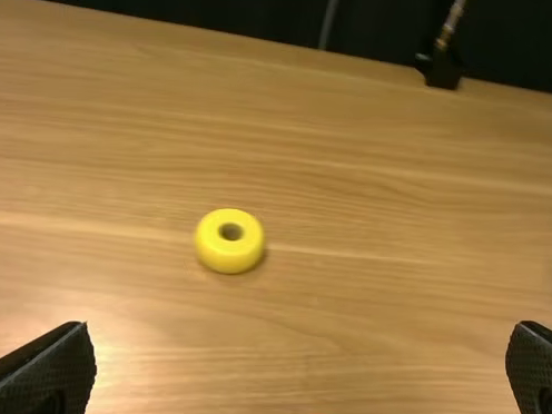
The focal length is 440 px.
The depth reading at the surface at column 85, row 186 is 330 millimetres.
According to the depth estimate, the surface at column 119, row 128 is 385 millimetres from the camera.
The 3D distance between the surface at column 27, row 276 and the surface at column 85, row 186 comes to 84 millimetres.
